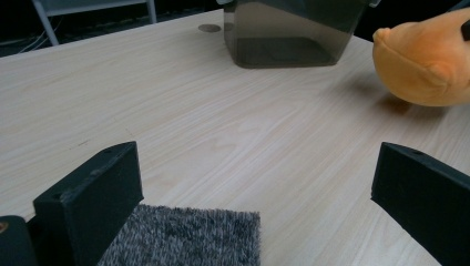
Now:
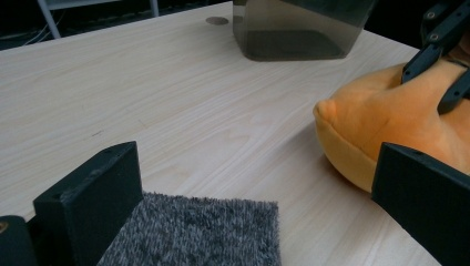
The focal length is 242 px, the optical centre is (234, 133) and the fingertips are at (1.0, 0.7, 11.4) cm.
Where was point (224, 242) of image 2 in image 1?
[203, 254]
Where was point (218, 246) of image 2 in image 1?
[197, 258]
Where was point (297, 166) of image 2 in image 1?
[283, 175]
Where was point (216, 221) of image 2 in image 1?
[197, 232]
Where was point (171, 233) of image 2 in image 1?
[151, 244]
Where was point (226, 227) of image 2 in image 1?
[206, 238]
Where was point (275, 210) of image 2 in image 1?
[256, 220]
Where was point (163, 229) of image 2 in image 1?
[143, 241]
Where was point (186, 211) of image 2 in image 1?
[167, 222]
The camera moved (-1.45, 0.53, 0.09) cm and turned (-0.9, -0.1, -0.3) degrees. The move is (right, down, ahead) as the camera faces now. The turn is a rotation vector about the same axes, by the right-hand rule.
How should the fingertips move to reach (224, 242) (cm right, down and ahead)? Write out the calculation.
Same point in image 1: (203, 254)
Lens distortion: small
Corrected for the turn = (203, 254) rotated by (0.9, 0.1, 0.3) degrees = (203, 249)
Shift in x = 203 − 224 = -21 px
Pixels from centre = 203 − 234 = -31 px
Depth = (focal length × move right − pixels from centre × move ahead) ÷ shift = (242 × (-1.45) − (-31) × 0.09) ÷ (-21) = (-350.9 − (-2.79)) ÷ (-21) = -348.11 ÷ (-21) = 16.6 cm
Right of the camera = (x − centre x) × depth ÷ focal length = (224 − 234) × 16.6 ÷ 242 = -0.7 cm
Down from the camera = (y − centre y) × depth ÷ focal length = (242 − 133) × 16.6 ÷ 242 = 7.5 cm
Offset = (right, down, depth) − fingertips = (-0.7, 7.5, 16.6) − (1.0, 0.7, 11.4) = (-1.7, 6.8, 5.2) cm
Would the fingertips close on that exact spot? no
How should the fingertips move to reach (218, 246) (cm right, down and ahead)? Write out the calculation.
Same point in image 1: (197, 258)
Lens distortion: small
Corrected for the turn = (197, 258) rotated by (0.9, 0.1, 0.3) degrees = (197, 253)
Shift in x = 197 − 218 = -21 px
Pixels from centre = 197 − 234 = -37 px
Depth = (focal length × move right − pixels from centre × move ahead) ÷ shift = (242 × (-1.45) − (-37) × 0.09) ÷ (-21) = (-350.9 − (-3.33)) ÷ (-21) = -347.57 ÷ (-21) = 16.6 cm
Right of the camera = (x − centre x) × depth ÷ focal length = (218 − 234) × 16.6 ÷ 242 = -1.1 cm
Down from the camera = (y − centre y) × depth ÷ focal length = (246 − 133) × 16.6 ÷ 242 = 7.8 cm
Offset = (right, down, depth) − fingertips = (-1.1, 7.8, 16.6) − (1.0, 0.7, 11.4) = (-2.1, 7.1, 5.2) cm
Would the fingertips close on that exact spot? no
